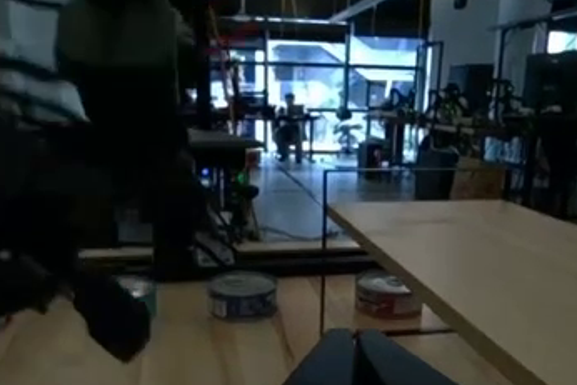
Please report the distance between the lens and the blue-labelled tin @ x=240, y=289.
around 629 millimetres
How wide is the blue-labelled tin @ x=240, y=289, so I know how far to open the claw?
around 76 millimetres
